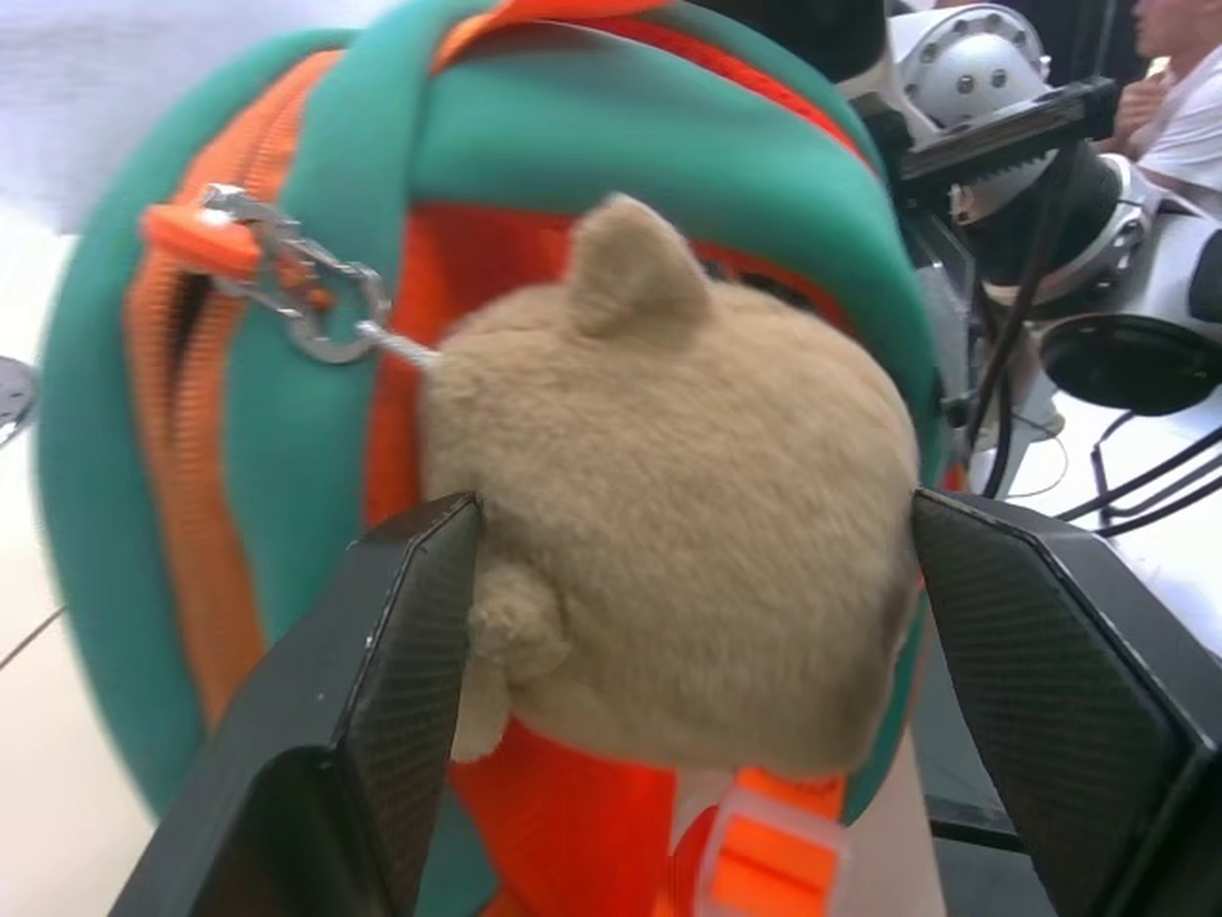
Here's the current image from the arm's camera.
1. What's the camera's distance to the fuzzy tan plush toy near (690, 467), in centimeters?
~9.2 cm
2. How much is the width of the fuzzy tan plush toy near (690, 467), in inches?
~2.6 in
